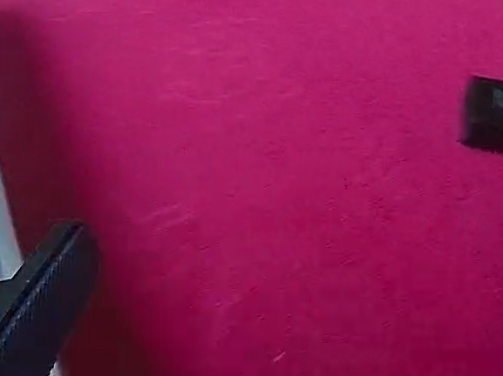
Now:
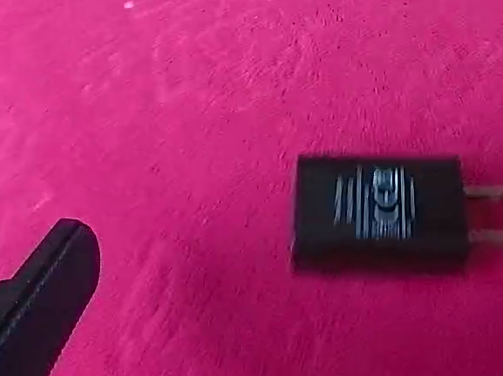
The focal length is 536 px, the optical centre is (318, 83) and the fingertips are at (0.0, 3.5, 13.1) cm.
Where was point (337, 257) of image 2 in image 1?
[487, 136]
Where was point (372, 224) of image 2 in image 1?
out of view
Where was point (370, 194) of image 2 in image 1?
out of view
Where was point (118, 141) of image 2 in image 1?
[347, 63]
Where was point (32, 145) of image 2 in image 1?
[283, 59]
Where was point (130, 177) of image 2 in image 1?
[357, 83]
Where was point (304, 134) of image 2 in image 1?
[467, 71]
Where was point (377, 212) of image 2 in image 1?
out of view
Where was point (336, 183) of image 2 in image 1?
[493, 90]
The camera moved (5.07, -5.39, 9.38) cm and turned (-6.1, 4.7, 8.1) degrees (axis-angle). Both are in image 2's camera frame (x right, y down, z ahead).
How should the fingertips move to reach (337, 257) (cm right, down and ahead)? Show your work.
Match in image 1: (487, 136)
Lens distortion: small
With the camera's turn undone = (487, 136) rotated by (6.1, -4.7, -8.1) degrees = (441, 58)
Disparity in y = 58 - 257 = -199 px
Pixels from centre = 58 - 83 = -25 px
Depth = (focal length × move down - pixels from centre × move ahead) / disparity = (536 × (-5.39) - (-25) × 9.38) / (-199) = (-2889.04 - (-234.5)) / (-199) = -2654.54 / (-199) = 13.3 cm
Right of the camera ≈ 0.5 cm
Down from the camera ≈ 4.5 cm
From the fingertips = (right, down, depth) - fingertips = (0.5, 4.5, 13.3) - (0.0, 3.5, 13.1) = (0.5, 1.0, 0.2) cm
Between the fingers? maybe
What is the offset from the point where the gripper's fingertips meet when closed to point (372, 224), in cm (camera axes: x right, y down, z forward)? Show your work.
Match in image 1: out of view, so can't triangulate
Estimated depth ≈ 12.7 cm
Right of the camera = (x - centre x) × depth / focal length = (372 - 318) × 12.7 / 536 = 1.3 cm
Down from the camera = (y - centre y) × depth / focal length = (224 - 83) × 12.7 / 536 = 3.3 cm
From the fingertips = (right, down, depth) - fingertips = (1.3, 3.3, 12.7) - (0.0, 3.5, 13.1) = (1.3, -0.2, -0.4) cm
Between the fingers? yes
